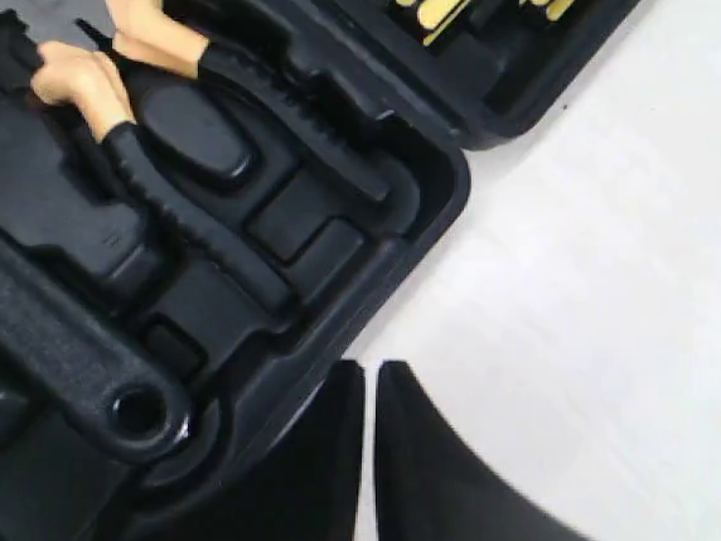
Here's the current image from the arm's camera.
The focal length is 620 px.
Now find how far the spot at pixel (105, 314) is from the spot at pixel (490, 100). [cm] 12.9 centimeters
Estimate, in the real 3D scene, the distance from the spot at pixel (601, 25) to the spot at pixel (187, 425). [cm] 17.4 centimeters
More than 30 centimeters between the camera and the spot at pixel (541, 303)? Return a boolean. False
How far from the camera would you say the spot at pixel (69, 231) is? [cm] 16.1 centimeters
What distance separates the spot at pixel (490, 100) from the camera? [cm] 19.3 centimeters
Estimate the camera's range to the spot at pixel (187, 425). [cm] 16.0 centimeters
